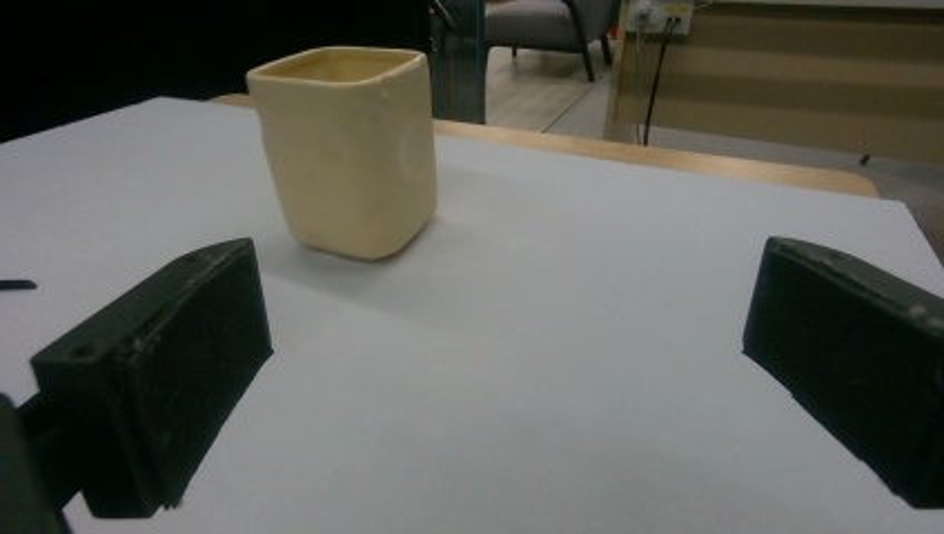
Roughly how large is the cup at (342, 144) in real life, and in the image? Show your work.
Actual size ~ 13.7 cm
Edge pixels: (336, 46), (350, 255)
Size in the image = sqrt((350 - 336)**2 + (255 - 46)**2) = 209 px
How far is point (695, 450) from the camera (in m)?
0.191
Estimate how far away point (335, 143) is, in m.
0.257
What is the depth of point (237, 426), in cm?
21.0
